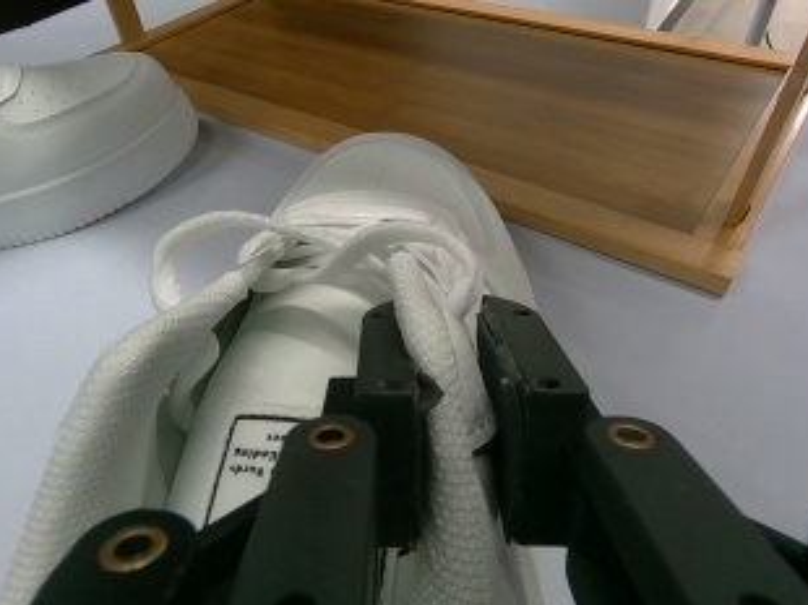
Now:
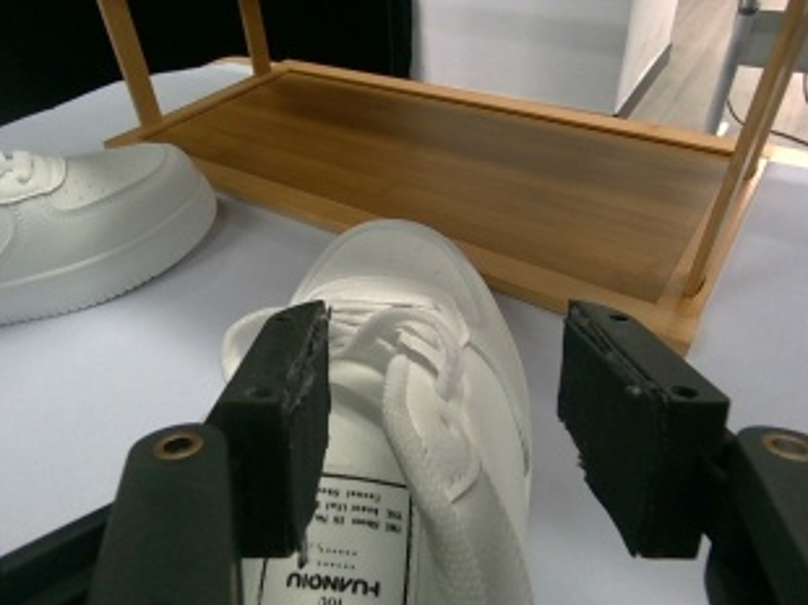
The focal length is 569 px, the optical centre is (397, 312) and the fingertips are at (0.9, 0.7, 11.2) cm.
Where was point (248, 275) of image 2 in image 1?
[233, 201]
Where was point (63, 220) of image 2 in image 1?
[19, 135]
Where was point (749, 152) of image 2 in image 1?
out of view
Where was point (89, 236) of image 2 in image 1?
[50, 154]
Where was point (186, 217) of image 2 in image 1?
[161, 136]
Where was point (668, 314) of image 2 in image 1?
[706, 246]
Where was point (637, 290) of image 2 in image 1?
[670, 220]
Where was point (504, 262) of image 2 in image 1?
[519, 187]
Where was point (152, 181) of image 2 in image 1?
[120, 93]
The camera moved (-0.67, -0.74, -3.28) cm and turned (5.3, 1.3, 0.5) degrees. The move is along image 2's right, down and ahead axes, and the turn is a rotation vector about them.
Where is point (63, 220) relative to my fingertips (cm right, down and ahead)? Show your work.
Match in image 1: (19, 135)
Lens distortion: small
Corrected for the turn = (19, 135) rotated by (-5.3, -1.3, -0.5) degrees = (8, 192)
Shift in x = 8 - 63 = -55 px
Pixels from centre = 8 - 397 = -389 px
Depth = (focal length × move right - pixels from centre × move ahead) / shift = (569 × (-0.67) - (-389) × (-3.28)) / (-55) = (-381.23 - 1275.92) / (-55) = -1657.15 / (-55) = 30.1 cm
Right of the camera ≈ -17.8 cm
Down from the camera ≈ -4.9 cm
Offset = (right, down, depth) - fingertips = (-17.8, -4.9, 30.1) - (0.9, 0.7, 11.2) = (-18.7, -5.6, 18.9) cm
Between the fingers? no
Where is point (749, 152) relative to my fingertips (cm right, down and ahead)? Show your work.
Match in image 1: out of view, so can't triangulate
Depth by eye ≈ 23.0 cm
Right of the camera ≈ 14.4 cm
Down from the camera ≈ -6.5 cm
Offset = (right, down, depth) - fingertips = (14.4, -6.5, 23.0) - (0.9, 0.7, 11.2) = (13.5, -7.2, 11.8) cm
Between the fingers? no
